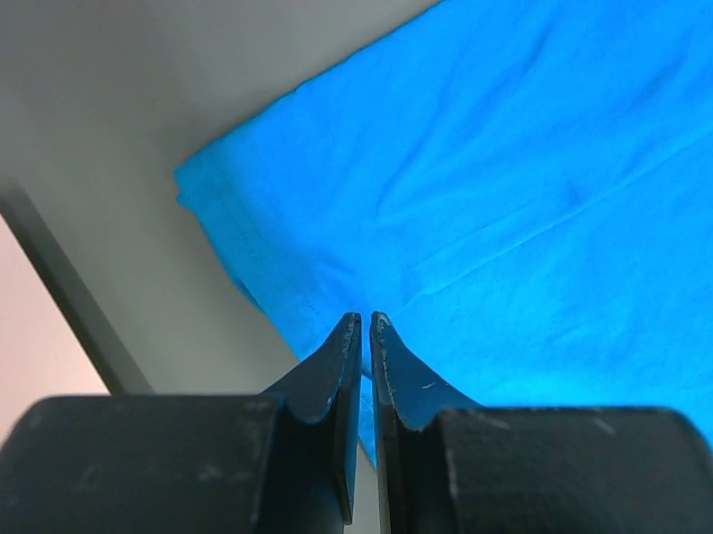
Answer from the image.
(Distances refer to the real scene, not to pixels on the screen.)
Query: Let me check the distance from point (369,284) to point (133,42). Round it. Answer in a sentence.
Result: The distance is about 0.16 metres.
Query: Quick one: depth of point (391,393)? Round it. Answer in a sentence.
Result: The depth is 0.08 metres.
Query: Verify: point (10,196) has smaller depth from the camera than point (375,17). Write 1 for yes and 0 for no.
Result: 0
Query: What's the distance to point (539,85) from the camera position? Round it. Tell me briefly.
Result: 0.19 metres.
Query: distance from camera to point (133,42)? Round it. Tell me briefly.
Result: Estimated at 0.19 metres.
Query: From this vantage point, how far off is point (369,284)? Round it. Tell me briefly.
Result: Depth: 0.23 metres.
Query: Please report the distance between the lens and point (422,183). Round it. Answer in a sentence.
Result: I'd estimate 0.21 metres.
Query: I'm wondering how far point (10,196) is from point (422,183). Round it. Tell me briefly.
Result: Approximately 0.21 metres.
